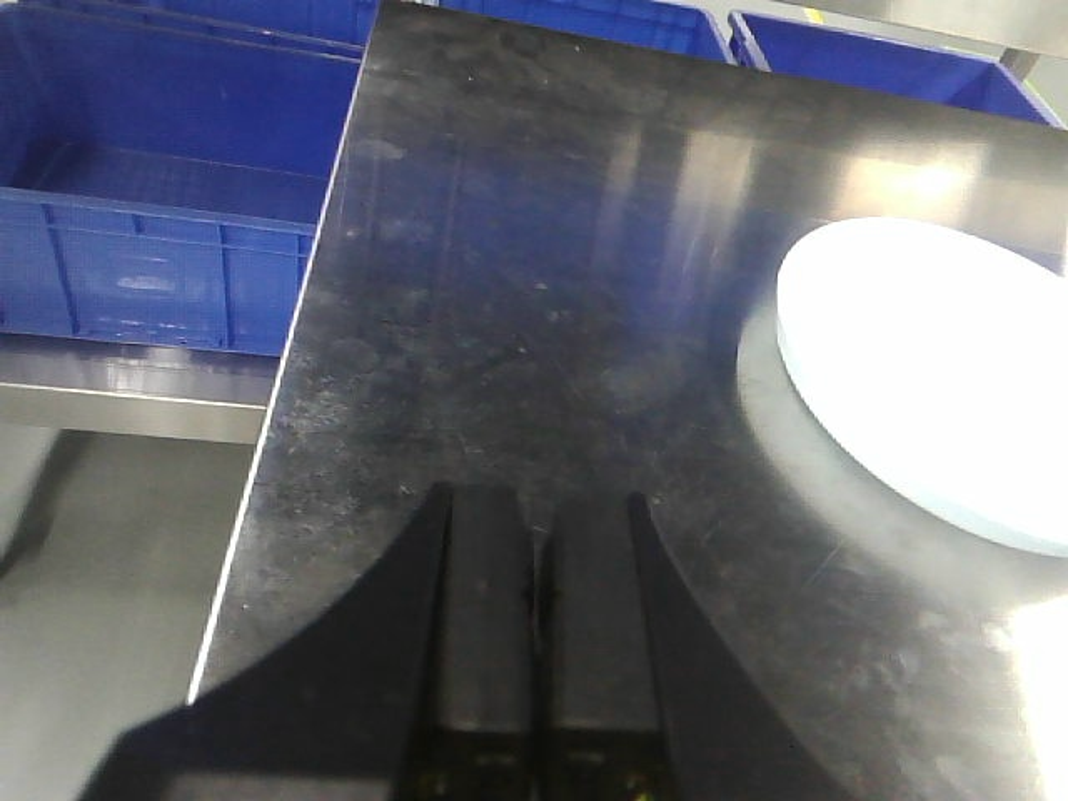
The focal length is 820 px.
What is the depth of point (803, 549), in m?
0.280
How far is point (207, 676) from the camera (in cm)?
21.5
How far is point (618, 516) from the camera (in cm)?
10.7
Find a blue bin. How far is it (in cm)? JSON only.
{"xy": [765, 42], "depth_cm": 130.0}
